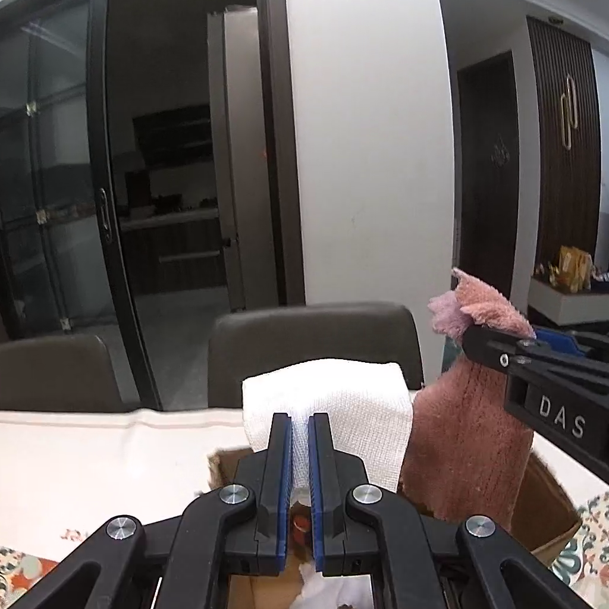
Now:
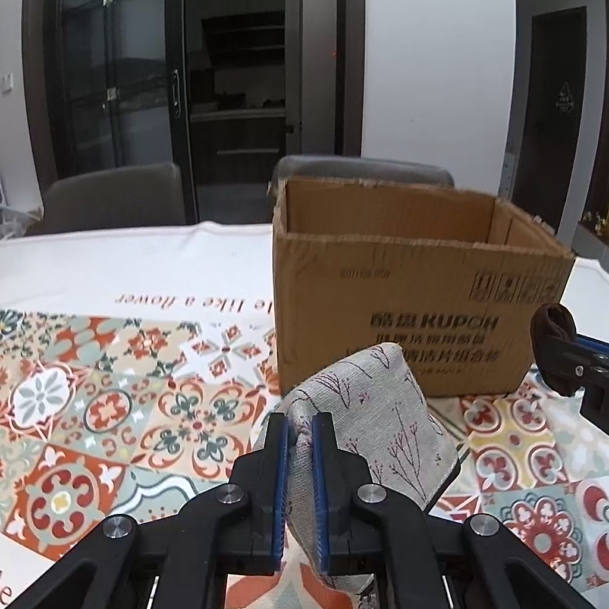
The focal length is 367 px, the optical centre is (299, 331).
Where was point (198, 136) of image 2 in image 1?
[137, 245]
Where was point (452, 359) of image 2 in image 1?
out of view
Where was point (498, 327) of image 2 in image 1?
hidden
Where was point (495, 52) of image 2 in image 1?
[433, 127]
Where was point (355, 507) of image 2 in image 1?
on the gripper
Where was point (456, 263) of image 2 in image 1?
hidden
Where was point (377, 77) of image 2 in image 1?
[312, 178]
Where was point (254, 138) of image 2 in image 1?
[194, 242]
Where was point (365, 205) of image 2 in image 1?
hidden
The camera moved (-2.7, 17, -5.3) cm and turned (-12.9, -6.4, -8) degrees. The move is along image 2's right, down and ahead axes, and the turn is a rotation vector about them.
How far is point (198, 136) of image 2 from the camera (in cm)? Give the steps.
In image 1: (137, 245)
Lens distortion: too large to triangulate
Estimated depth ≈ 300.5 cm
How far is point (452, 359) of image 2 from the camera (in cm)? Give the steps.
In image 1: out of view, so can't triangulate
Estimated depth ≈ 28.0 cm
